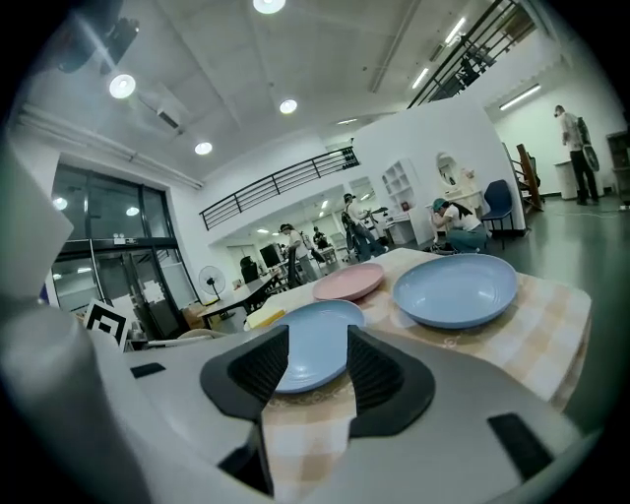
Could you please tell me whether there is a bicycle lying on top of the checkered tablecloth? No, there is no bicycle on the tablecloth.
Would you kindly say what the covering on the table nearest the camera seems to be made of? It seems to be made of fabric.
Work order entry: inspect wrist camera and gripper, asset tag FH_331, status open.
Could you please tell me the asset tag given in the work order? FH_331
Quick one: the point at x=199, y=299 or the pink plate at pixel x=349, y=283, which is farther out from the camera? point at x=199, y=299
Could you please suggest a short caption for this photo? Gripper over a table set with plates
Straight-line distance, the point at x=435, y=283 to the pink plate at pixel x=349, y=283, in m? 0.28
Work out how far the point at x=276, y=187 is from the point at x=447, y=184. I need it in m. 4.61
